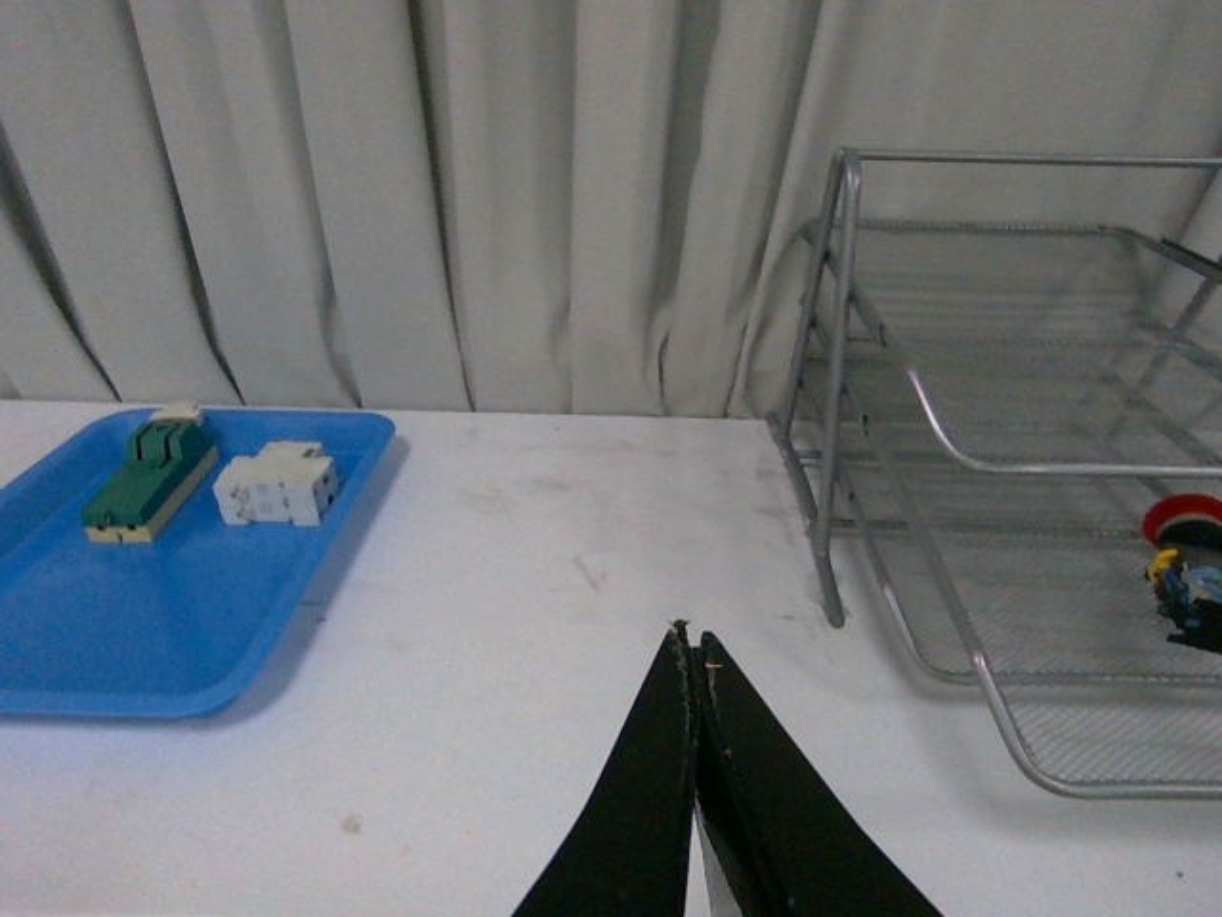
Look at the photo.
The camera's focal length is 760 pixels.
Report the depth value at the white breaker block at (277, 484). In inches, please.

22.0in

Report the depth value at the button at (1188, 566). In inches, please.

13.6in

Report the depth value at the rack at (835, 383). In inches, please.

19.4in

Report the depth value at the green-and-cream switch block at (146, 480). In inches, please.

22.5in

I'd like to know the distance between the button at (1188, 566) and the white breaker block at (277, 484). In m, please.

0.554m

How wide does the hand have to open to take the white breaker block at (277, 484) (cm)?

8.7cm

